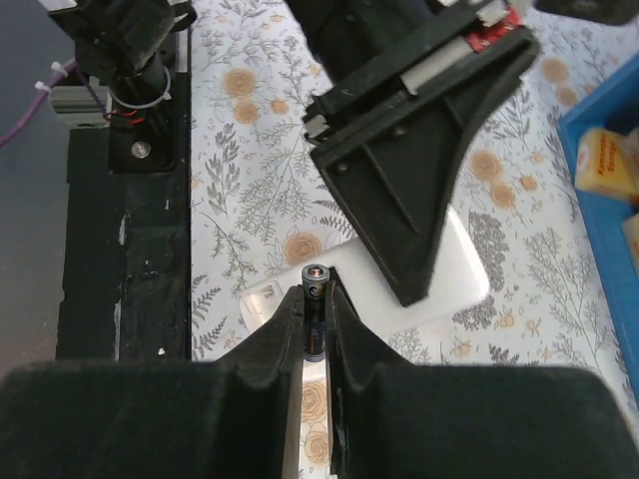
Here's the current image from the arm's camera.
Distance of point (325, 294) from the lens (inches)?
approx. 5.2 inches
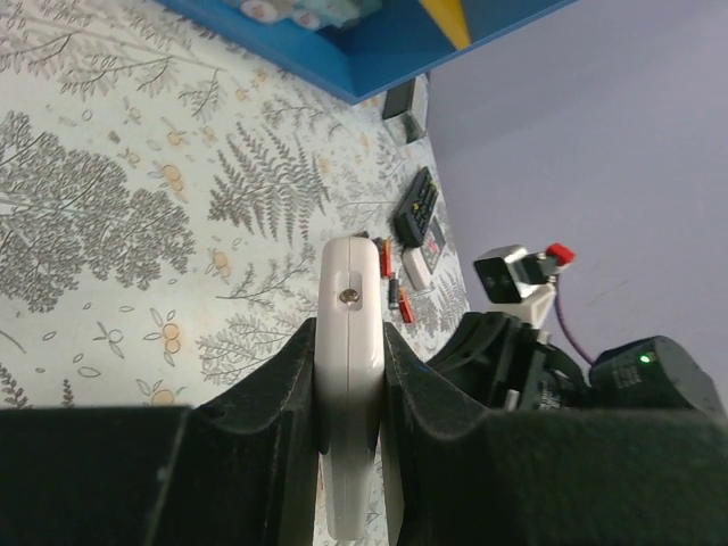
Distance of point (77, 342) from the lens (inches)?
approx. 7.9 inches
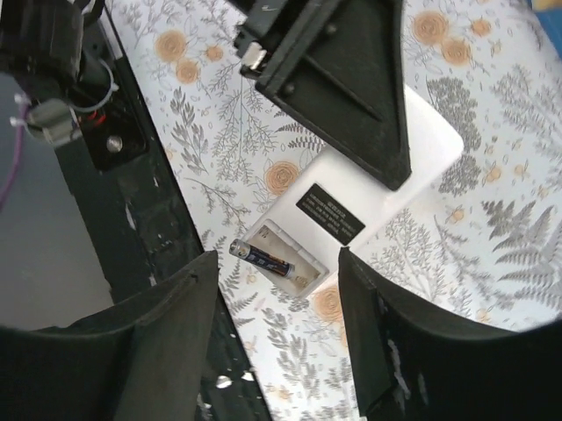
Distance of point (424, 123) from the lens (inches)?
approx. 6.5 inches
